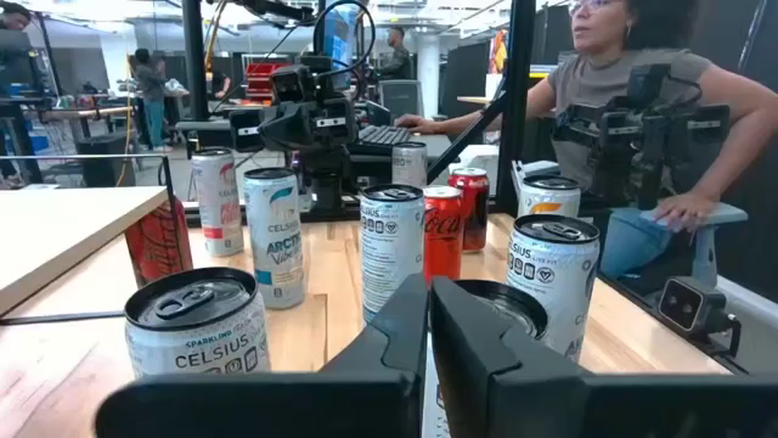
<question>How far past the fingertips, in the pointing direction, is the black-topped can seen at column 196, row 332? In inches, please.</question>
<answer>About 1.3 inches.</answer>
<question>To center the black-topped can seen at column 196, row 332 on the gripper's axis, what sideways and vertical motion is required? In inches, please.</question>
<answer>3.4 inches to the left / 1.5 inches down.</answer>
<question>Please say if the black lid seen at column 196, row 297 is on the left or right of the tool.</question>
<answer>Left.</answer>
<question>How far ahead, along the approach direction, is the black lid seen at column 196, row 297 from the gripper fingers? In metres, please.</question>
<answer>About 0.055 metres.</answer>
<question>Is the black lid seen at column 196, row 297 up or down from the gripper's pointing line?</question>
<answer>Down.</answer>
